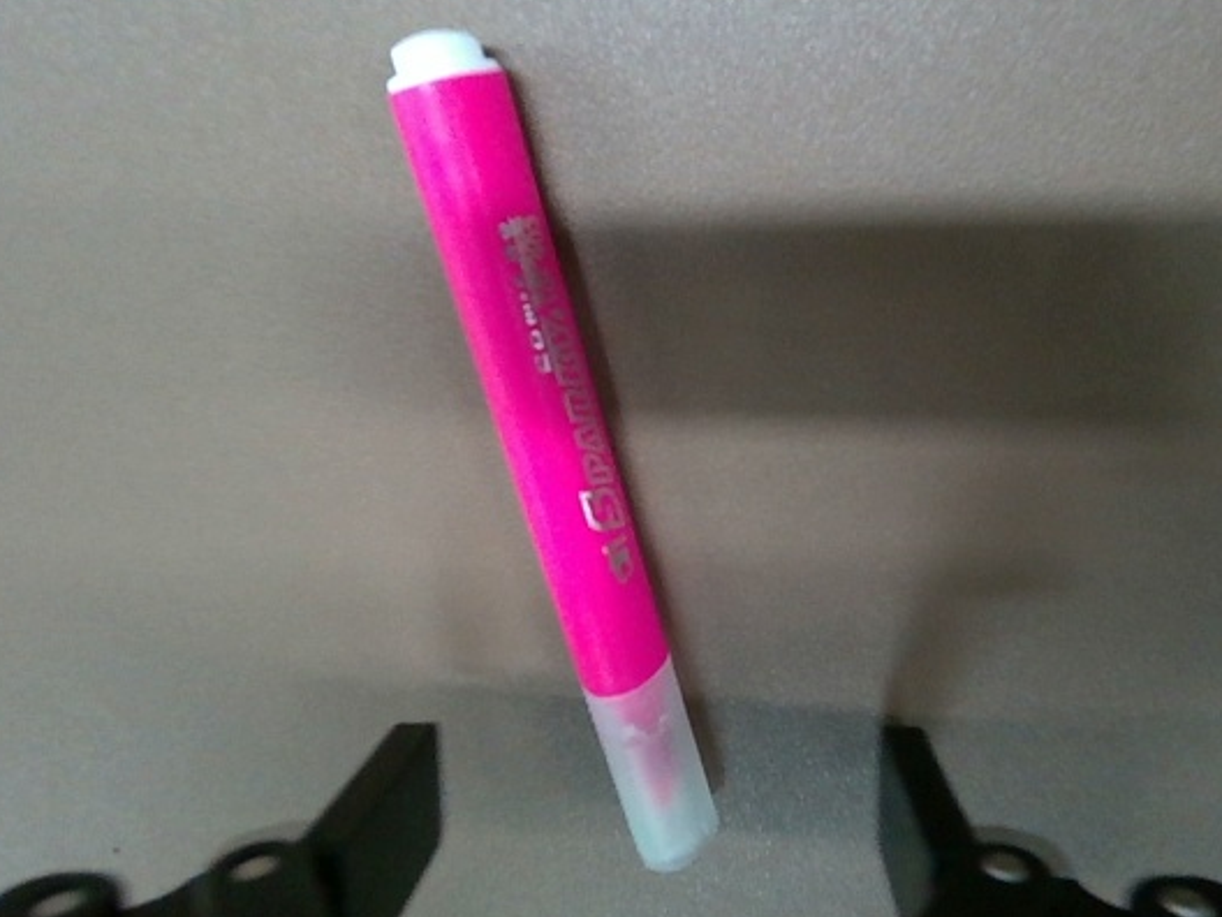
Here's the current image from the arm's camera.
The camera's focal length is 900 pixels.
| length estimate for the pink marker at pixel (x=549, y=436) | 13.7 centimetres |
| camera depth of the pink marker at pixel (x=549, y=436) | 12.9 centimetres |
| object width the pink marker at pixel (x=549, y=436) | 1.6 centimetres |
